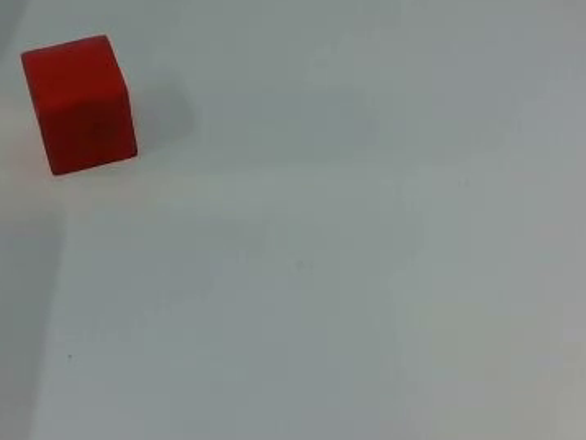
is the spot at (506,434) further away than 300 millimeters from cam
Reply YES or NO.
YES.
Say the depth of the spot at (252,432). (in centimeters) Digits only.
43
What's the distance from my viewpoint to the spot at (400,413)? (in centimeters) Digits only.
44
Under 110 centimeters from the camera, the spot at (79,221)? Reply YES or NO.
YES.
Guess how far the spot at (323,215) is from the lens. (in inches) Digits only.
20
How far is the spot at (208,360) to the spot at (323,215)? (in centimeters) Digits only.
11
